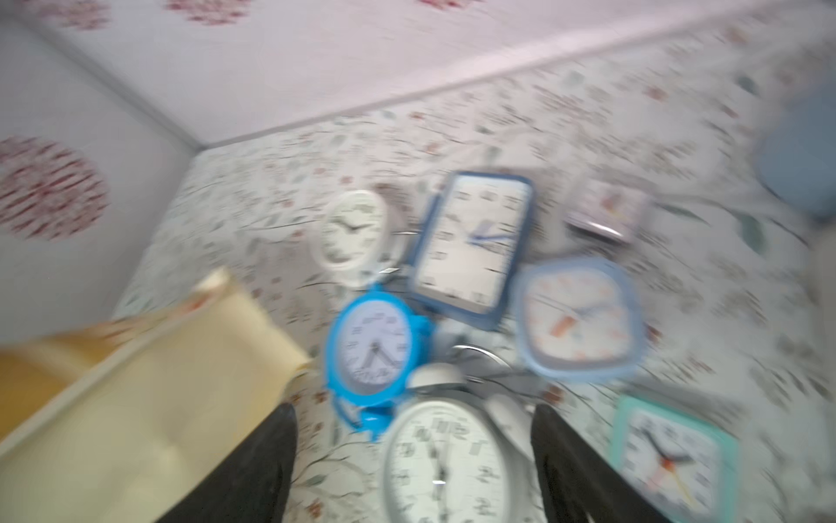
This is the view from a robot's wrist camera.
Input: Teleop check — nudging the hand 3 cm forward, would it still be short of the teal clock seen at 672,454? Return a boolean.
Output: True
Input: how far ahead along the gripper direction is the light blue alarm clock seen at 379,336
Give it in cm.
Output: ~17.6 cm.
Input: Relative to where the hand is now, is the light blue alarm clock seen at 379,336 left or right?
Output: Left.
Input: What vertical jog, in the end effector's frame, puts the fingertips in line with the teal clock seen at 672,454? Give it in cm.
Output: Down by 12.3 cm.
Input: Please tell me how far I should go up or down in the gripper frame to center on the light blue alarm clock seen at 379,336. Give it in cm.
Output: Down by 11.9 cm.
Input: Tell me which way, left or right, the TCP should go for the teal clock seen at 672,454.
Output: Right.
